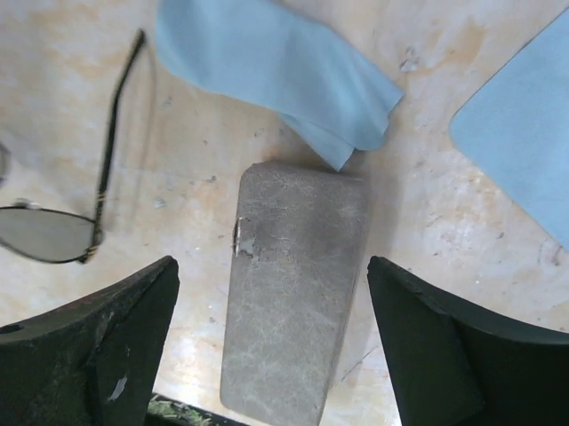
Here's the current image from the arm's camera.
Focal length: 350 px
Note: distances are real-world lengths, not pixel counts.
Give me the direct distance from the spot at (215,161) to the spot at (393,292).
13.7 centimeters
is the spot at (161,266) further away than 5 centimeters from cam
yes
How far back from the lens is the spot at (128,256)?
25.1 centimeters
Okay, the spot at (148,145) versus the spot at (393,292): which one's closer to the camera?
the spot at (393,292)
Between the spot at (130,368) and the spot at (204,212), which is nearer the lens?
the spot at (130,368)
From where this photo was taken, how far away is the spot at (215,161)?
21.3 centimeters
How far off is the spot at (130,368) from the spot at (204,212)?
13.3 centimeters
